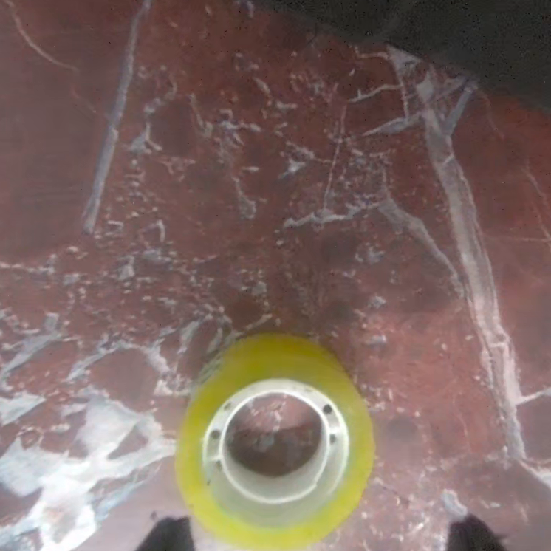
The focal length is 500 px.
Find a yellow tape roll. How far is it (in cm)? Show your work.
Location: (272, 514)
Edge pixels: (186, 417), (370, 472)
Span in the image = √((370 − 186)² + (472 − 417)²) = 192 px
Physical span ≈ 4.8 cm
Distance = focal length × physical span / span in the image = 500 × 4.8 / 192 = 12.5 cm
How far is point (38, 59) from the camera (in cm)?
12.2
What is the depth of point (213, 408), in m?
0.12
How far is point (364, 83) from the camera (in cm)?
13.4
